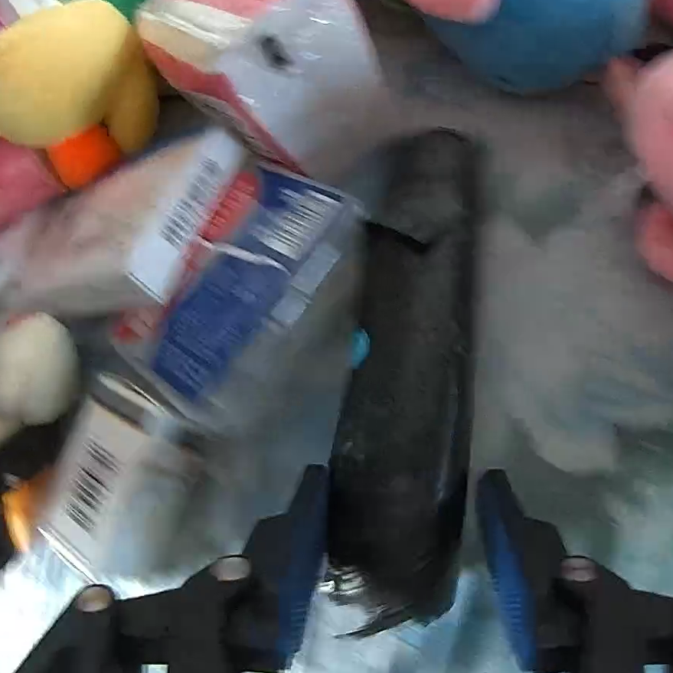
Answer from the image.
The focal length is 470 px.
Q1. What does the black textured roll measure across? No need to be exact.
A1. 0.03 meters

